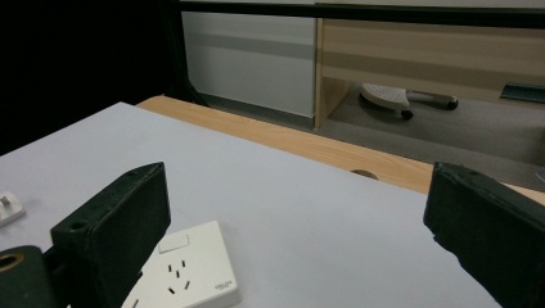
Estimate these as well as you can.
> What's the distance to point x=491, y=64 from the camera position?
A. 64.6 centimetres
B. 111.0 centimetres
B.
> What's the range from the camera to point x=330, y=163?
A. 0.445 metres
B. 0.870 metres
A.
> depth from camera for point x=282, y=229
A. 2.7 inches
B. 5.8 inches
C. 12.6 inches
C.
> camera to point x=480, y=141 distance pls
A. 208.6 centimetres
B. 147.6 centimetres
B.
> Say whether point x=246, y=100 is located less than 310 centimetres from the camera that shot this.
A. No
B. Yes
B.
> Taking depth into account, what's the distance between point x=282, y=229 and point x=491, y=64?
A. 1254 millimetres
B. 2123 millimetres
A.
